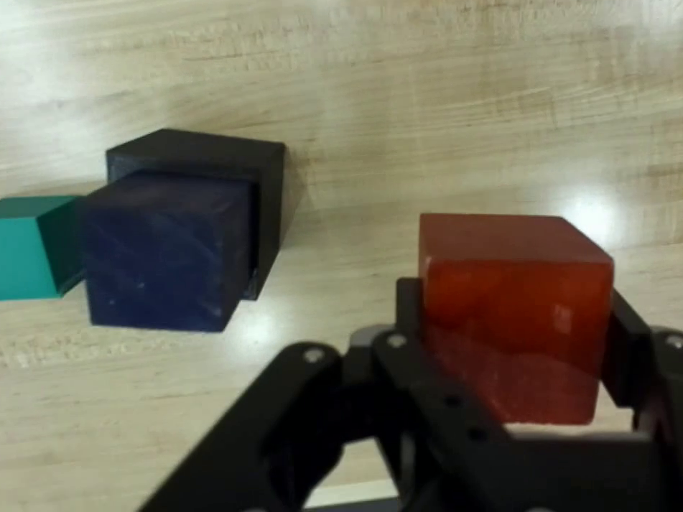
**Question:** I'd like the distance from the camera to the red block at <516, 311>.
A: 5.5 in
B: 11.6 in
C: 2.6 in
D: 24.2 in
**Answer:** A: 5.5 in

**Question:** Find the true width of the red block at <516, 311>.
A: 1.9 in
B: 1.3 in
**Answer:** A: 1.9 in

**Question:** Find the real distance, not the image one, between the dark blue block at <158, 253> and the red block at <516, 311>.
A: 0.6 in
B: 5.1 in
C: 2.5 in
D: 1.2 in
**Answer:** B: 5.1 in

